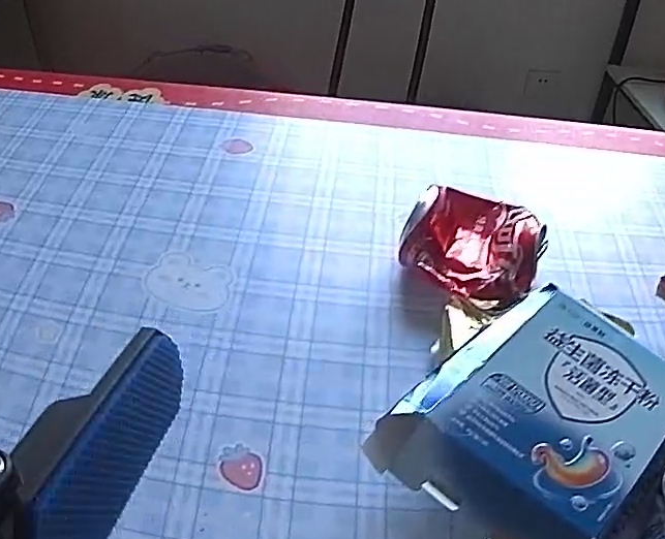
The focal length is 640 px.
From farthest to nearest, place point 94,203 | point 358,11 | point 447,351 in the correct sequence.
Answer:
point 358,11
point 94,203
point 447,351

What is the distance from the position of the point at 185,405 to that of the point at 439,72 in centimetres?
126.2

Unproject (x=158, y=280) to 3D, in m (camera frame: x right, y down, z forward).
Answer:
(-0.127, 0.011, 0.455)

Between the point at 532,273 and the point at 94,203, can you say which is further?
the point at 94,203

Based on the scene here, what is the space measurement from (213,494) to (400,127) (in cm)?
40.3

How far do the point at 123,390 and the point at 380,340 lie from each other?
335mm

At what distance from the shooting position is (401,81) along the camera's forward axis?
147.6 cm

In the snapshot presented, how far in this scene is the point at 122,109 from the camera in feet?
1.995

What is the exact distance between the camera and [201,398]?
15.28 inches

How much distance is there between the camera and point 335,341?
0.426 m

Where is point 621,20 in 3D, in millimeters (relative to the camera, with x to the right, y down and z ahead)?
(702, -604, 1362)

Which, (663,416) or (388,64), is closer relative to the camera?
(663,416)

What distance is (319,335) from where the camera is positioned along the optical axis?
0.428 metres

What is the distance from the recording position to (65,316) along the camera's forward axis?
1.391 feet

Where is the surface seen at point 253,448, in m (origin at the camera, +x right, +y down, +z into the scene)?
(-0.048, 0.106, 0.366)

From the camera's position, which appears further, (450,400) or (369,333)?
(369,333)

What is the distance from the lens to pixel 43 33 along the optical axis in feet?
4.342

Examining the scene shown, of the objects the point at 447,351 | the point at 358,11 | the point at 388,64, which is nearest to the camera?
the point at 447,351

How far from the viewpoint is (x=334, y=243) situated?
49.2 centimetres

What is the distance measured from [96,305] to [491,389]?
0.272 m

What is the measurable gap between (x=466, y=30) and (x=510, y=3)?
0.397 feet

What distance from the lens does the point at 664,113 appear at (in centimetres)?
125.6

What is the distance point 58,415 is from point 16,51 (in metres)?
1.403
